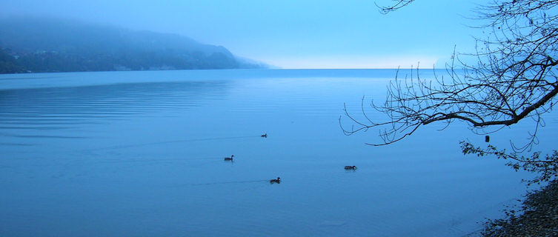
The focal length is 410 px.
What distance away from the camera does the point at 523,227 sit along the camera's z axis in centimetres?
912

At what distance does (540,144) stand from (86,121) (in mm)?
28959

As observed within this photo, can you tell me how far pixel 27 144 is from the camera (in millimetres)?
21609

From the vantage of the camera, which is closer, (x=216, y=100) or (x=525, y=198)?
(x=525, y=198)

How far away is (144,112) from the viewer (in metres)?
35.2

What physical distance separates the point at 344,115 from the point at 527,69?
2683cm

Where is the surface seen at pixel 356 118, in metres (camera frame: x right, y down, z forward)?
(6.04, -0.03, 31.55)

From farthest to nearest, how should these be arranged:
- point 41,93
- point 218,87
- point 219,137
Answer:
1. point 218,87
2. point 41,93
3. point 219,137

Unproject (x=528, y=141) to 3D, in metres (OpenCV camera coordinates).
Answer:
(12.98, 1.21, 21.11)

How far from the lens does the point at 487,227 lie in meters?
10.2

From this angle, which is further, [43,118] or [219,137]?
[43,118]

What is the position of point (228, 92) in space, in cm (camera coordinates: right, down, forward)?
(-760, -385, 6125)

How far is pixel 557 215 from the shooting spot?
9.11 m

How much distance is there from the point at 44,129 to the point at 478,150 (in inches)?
1024

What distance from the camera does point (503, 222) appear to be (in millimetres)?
10281

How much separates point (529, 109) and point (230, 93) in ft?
179

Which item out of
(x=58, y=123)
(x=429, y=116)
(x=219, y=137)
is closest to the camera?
(x=429, y=116)

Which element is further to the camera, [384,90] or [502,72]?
[384,90]

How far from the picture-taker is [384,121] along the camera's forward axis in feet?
93.4

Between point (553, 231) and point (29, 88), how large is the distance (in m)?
81.2

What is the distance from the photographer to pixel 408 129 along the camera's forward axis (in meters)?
25.9

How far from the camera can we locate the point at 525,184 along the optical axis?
14062mm

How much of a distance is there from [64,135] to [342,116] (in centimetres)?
1973
